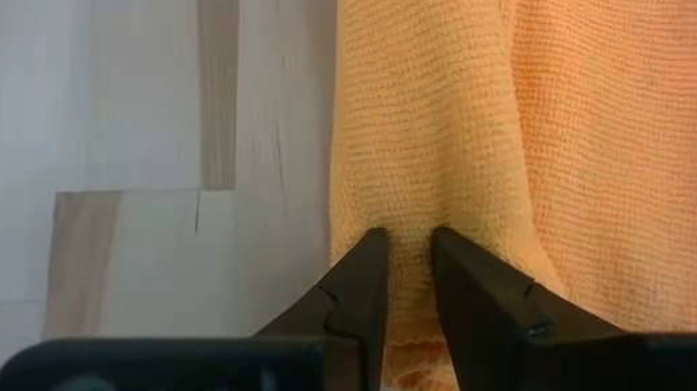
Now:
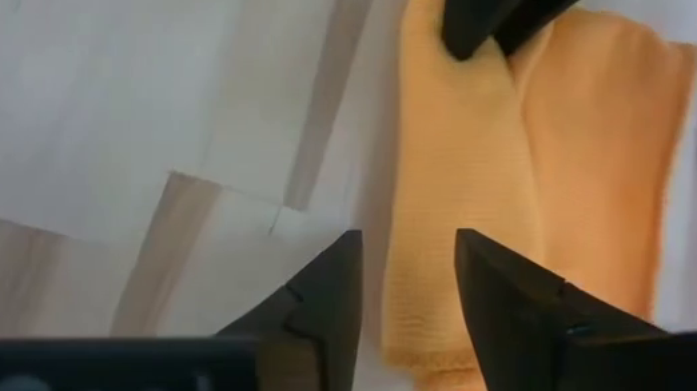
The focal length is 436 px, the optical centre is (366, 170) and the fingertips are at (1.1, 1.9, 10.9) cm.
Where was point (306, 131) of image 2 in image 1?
[205, 102]
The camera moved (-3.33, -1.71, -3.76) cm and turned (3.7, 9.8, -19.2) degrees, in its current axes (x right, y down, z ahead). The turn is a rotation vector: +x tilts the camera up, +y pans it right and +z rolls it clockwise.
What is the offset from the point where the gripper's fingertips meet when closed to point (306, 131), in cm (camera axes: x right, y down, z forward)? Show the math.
In image 1: (205, 102)
Lens distortion: small
Without the rotation = (205, 102) rotated by (-3.7, -9.8, 19.2) degrees = (148, 61)
Disparity in x = 148 - 306 = -158 px
Pixels from centre = 148 - 366 = -218 px
Depth = (focal length * move right - pixels from centre * move ahead) / disparity = (436 * (-3.33) - (-218) * (-3.76)) / (-158) = (-1451.88 - 819.68) / (-158) = -2271.56 / (-158) = 14.4 cm
Right of the camera = (x - centre x) * depth / focal length = (306 - 366) * 14.4 / 436 = -2.0 cm
Down from the camera = (y - centre y) * depth / focal length = (131 - 170) * 14.4 / 436 = -1.3 cm
From the fingertips = (right, down, depth) - fingertips = (-2.0, -1.3, 14.4) - (1.1, 1.9, 10.9) = (-3.1, -3.2, 3.5) cm
Between the fingers? no
